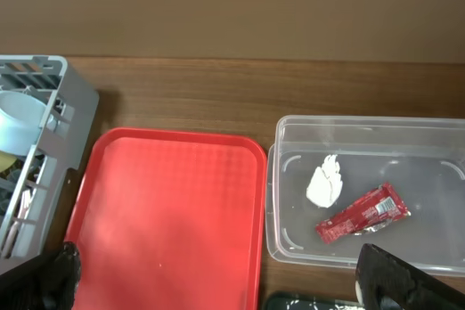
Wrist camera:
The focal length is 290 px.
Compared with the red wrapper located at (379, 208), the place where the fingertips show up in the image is lower.
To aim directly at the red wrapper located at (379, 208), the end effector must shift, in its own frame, down.
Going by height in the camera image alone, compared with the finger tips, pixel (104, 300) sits lower.
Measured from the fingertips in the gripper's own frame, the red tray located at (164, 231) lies 0.085 m to the left, 0.228 m down and 0.283 m forward.
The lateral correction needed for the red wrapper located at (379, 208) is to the right.
